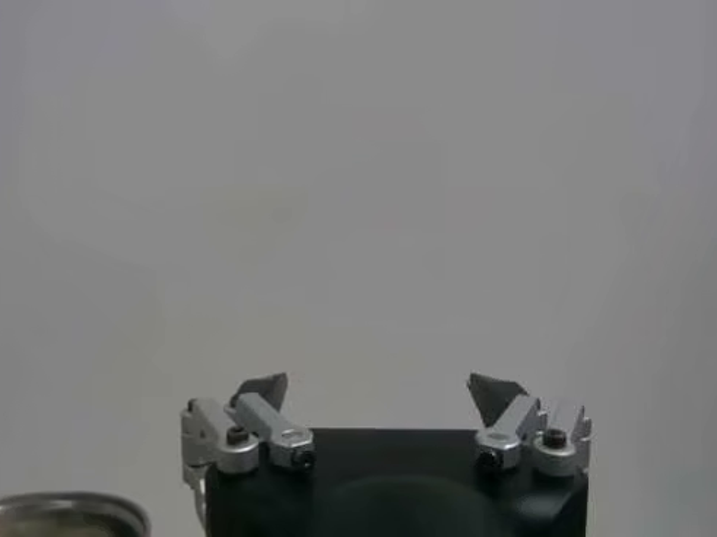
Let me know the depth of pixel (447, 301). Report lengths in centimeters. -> about 54.7 centimeters
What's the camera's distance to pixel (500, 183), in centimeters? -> about 54.7 centimeters
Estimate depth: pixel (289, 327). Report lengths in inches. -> about 22.6 inches
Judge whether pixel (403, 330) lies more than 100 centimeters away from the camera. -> no
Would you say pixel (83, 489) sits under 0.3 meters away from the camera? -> no
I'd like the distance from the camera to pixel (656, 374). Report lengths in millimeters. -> about 515 millimeters
